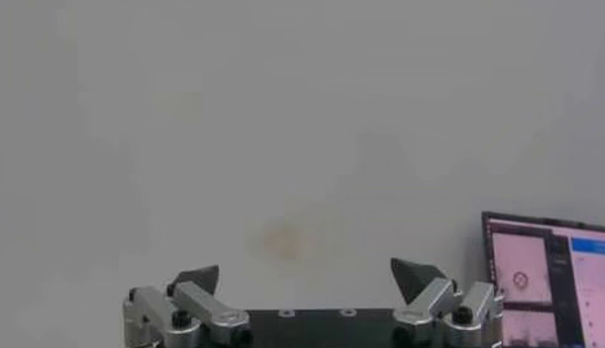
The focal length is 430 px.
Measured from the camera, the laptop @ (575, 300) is 75.0 centimetres away.
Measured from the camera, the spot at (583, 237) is 80.0 centimetres away.
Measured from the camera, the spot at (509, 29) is 79.8 centimetres away.
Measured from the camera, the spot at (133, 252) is 62.5 centimetres away.
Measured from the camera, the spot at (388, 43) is 73.1 centimetres away.
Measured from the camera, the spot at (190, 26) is 64.7 centimetres away.
